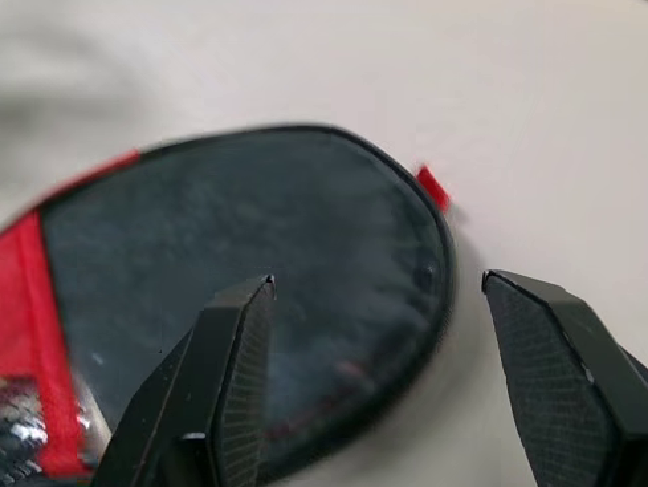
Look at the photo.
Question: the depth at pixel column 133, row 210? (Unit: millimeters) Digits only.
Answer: 240

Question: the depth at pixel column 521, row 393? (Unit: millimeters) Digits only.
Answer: 87

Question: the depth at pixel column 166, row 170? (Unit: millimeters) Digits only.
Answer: 252

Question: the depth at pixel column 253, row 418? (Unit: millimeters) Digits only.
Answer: 79

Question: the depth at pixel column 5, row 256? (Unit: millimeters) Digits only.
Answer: 232

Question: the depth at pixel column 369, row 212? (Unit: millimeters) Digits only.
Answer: 223

